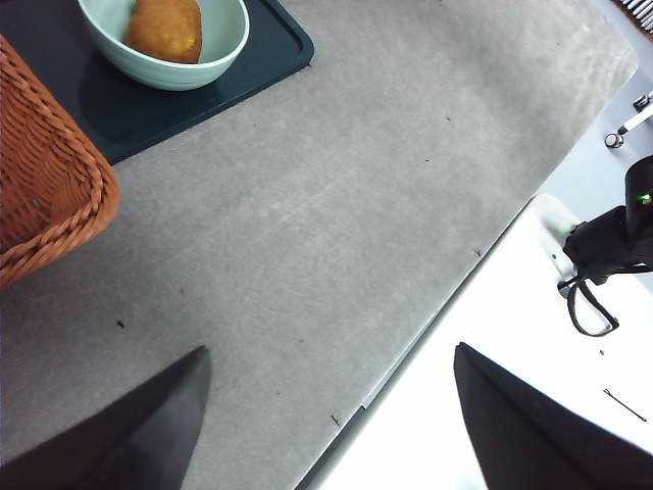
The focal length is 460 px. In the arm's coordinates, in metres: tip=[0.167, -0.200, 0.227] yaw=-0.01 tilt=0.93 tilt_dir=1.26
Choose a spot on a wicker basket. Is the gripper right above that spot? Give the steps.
Wicker basket: at (59, 191)
Going straight down, the gripper lands at: (216, 445)
Error right in the image ≈ -0.116 m
Error up in the image ≈ 0.131 m
Image right, in the arm's axes = (cos(yaw), sin(yaw)) = (cos(-0.01), sin(-0.01)) = (1.000, -0.010)
Image up, in the arm's axes = (-sin(yaw), cos(yaw)) = (0.010, 1.000)
Move = error right × image right + error up × image up = -0.116 × (1.000, -0.010) + 0.131 × (0.010, 1.000) = (-0.115, 0.132) m
Goal = tip + move = (0.167, -0.200) + (-0.115, 0.132) = (0.052, -0.068) m
Length of the move = √((-0.115)² + 0.132²) = 0.175 m
Lined up (within 0.02 m)? 0.175 ≥ 0.02, so no
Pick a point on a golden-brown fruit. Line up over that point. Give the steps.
Golden-brown fruit: at (164, 30)
Going straight down, the gripper lands at: (216, 445)
Error right in the image ≈ -0.081 m
Error up in the image ≈ 0.273 m
Image right, in the arm's axes = (cos(yaw), sin(yaw)) = (cos(-0.01), sin(-0.01)) = (1.000, -0.010)
Image up, in the arm's axes = (-sin(yaw), cos(yaw)) = (0.010, 1.000)
Move = error right × image right + error up × image up = -0.081 × (1.000, -0.010) + 0.273 × (0.010, 1.000) = (-0.078, 0.274) m
Goal = tip + move = (0.167, -0.200) + (-0.078, 0.274) = (0.089, 0.074) m
Length of the move = √((-0.078)² + 0.274²) = 0.285 m
Lined up already (within 0.02 m)? 0.285 ≥ 0.02, so no
